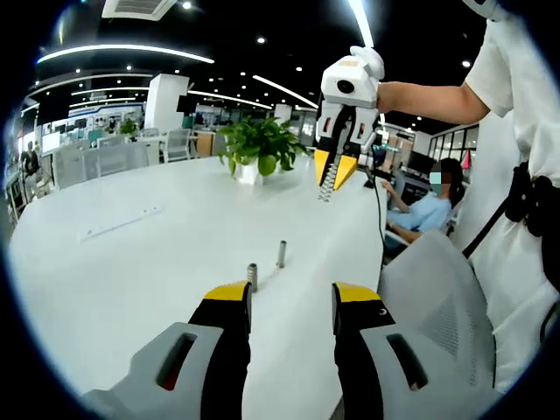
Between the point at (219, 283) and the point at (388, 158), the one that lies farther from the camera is the point at (388, 158).
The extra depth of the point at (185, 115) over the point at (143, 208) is 2.921 m.
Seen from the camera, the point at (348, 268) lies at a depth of 0.376 m.
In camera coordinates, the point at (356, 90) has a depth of 0.190 m.
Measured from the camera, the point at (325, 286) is 0.317 m away.
